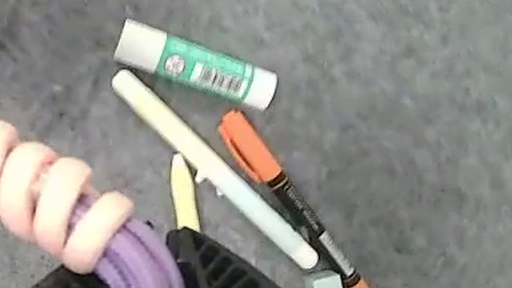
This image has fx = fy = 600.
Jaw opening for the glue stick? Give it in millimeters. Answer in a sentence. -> Edge to edge, the glue stick spans 20 mm.
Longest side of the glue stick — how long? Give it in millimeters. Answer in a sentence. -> The longest measurement of the glue stick is around 84 mm.
